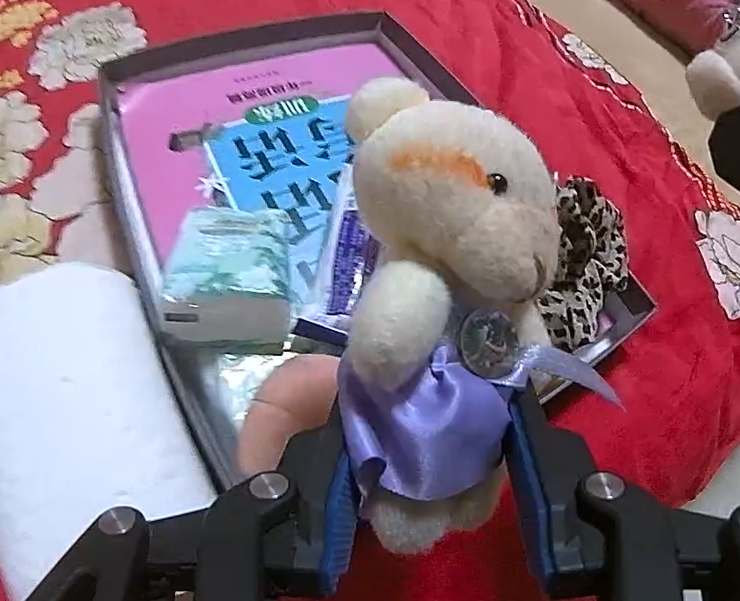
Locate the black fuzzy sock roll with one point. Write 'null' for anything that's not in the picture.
null

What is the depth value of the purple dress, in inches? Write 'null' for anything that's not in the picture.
The camera is 3.7 inches from the purple dress.

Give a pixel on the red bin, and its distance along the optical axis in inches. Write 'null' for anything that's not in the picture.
null

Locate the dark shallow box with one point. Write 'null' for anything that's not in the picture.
[245, 45]

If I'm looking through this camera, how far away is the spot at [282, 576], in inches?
Estimated at 2.8 inches.

